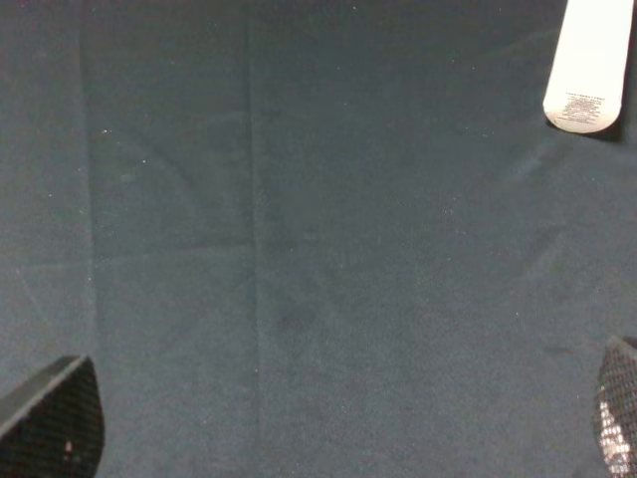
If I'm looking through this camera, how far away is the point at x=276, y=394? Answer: 13.7 in, roughly.
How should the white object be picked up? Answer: Move toward the top right, then grip it gently across its narrow sides.
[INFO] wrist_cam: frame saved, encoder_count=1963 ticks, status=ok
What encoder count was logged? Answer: The logged encoder count was 1963 ticks.
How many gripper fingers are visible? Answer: Two gripper fingers are visible.
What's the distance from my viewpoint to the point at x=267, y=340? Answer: It's 14.3 in away.
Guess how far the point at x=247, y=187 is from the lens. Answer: The depth is 16.3 in.
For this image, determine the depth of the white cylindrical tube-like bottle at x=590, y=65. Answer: 16.8 in from the camera.
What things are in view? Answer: A white object with a rounded end and small print lies on a dark cloth, with two textured gripper fingers at the lower edges.
